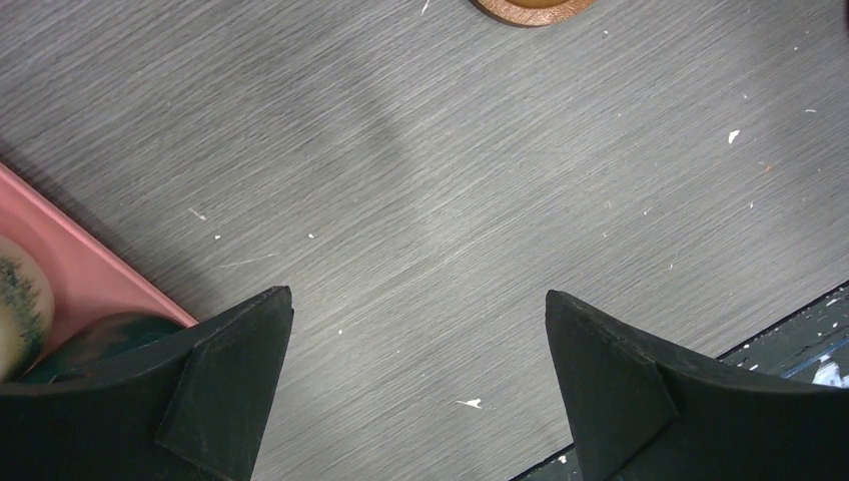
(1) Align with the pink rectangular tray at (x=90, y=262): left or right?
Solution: left
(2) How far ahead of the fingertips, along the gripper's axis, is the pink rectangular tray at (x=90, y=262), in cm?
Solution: 7.2
